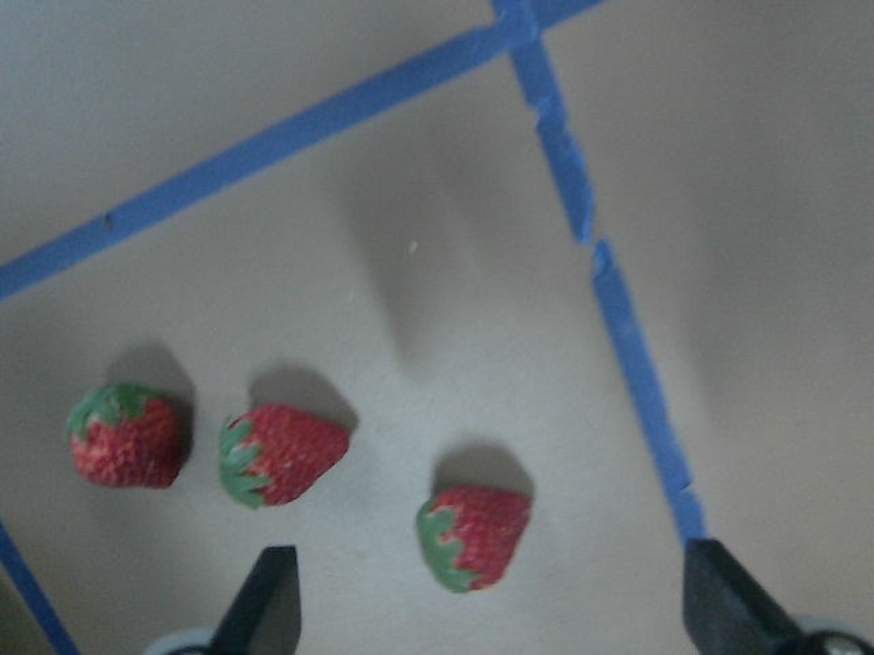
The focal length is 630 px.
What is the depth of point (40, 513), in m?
0.234
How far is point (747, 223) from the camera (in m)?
0.183
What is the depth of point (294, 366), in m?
0.209
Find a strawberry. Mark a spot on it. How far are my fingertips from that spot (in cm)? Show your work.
Where the fingertips would meet: at (487, 557), depth ≈ 16.0 cm
Strawberry: at (277, 449), depth ≈ 18.9 cm
Forward = object depth − fingertip depth = 18.9 − 16.0 = 2.9 cm
Right of the fingertips ≈ -6.0 cm
Down from the fingertips ≈ -2.2 cm
Straight-line distance = √(forward² + right² + down²) = √(2.9² + (-6.0)² + (-2.2)²) = 7.0 cm
